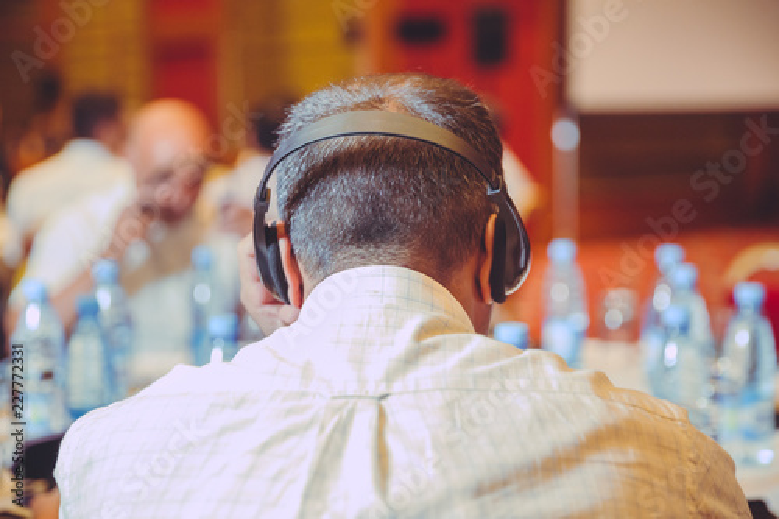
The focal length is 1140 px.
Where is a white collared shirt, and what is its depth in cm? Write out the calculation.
Position in the image: (391, 426)
Opposite edges: (74, 426), (733, 463)
Apparent size = sqrt((733 - 74)^2 + (463 - 426)^2) = 660 px
Physical size: about 44.5 cm
Distance from the camera = focal length * physical size / apparent size = 1140 * 44.5 / 660 = 76.9 cm
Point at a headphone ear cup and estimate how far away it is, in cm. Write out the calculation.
Position in the image: (499, 262)
Opposite edges: (497, 301), (499, 214)
Apparent size = sqrt((499 - 497)^2 + (301 - 214)^2) = 87 px
Physical size: about 7.0 cm
Distance from the camera = focal length * physical size / apparent size = 1140 * 7.0 / 87 = 91.7 cm
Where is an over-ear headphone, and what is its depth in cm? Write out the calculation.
Position in the image: (413, 130)
Opposite edges: (264, 176), (519, 217)
Apparent size = sqrt((519 - 264)^2 + (217 - 176)^2) = 258 px
Physical size: about 20.3 cm
Distance from the camera = focal length * physical size / apparent size = 1140 * 20.3 / 258 = 89.7 cm
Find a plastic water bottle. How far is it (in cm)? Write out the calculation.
Position in the image: (41, 362)
Opposite edges: (35, 279), (47, 435)
Apparent size = sqrt((47 - 35)^2 + (435 - 279)^2) = 156 px
Physical size: about 20.0 cm
Distance from the camera = focal length * physical size / apparent size = 1140 * 20.0 / 156 = 146.2 cm
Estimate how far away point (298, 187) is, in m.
0.86
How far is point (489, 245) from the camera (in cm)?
87.7
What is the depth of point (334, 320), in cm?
80.5
